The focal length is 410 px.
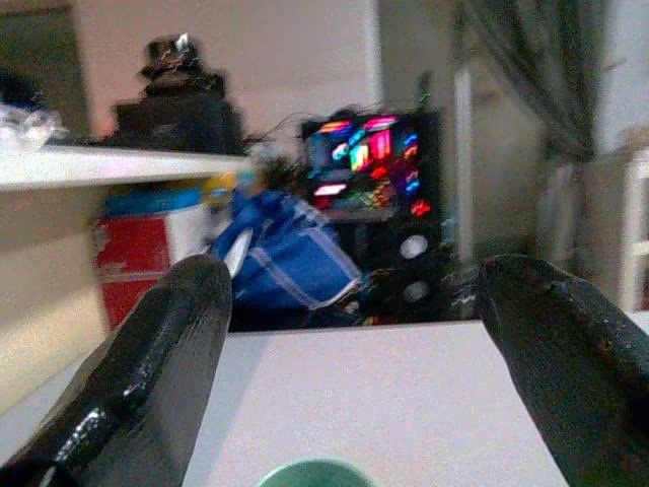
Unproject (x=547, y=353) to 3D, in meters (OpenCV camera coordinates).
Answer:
(0.041, 0.021, 0.076)

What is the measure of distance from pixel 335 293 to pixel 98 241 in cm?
43.9

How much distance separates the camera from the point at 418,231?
0.957 metres

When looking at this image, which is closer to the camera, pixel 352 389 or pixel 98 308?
pixel 352 389

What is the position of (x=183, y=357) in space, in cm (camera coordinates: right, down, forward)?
(-2.3, 2.0, 6.8)

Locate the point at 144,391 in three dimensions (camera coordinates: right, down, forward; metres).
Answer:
(-0.025, 0.021, 0.058)

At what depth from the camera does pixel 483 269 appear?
100mm

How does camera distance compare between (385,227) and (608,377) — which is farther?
(385,227)

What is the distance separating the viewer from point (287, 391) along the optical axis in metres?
0.491

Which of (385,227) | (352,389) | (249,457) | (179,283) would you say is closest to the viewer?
(179,283)

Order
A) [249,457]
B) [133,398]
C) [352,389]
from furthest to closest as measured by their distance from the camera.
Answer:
[352,389] → [249,457] → [133,398]

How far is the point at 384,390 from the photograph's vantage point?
47.3 centimetres

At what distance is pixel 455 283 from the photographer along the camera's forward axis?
798 millimetres

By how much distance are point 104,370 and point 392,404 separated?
16.93 inches

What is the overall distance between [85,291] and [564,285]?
2.583 ft

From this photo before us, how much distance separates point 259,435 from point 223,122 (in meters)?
0.776

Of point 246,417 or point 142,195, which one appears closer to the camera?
point 246,417

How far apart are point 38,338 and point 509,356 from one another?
0.695m

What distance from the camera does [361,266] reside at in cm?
99.8

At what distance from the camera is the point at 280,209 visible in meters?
0.815

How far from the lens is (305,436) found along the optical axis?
0.405 meters

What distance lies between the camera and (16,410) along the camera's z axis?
1.669ft
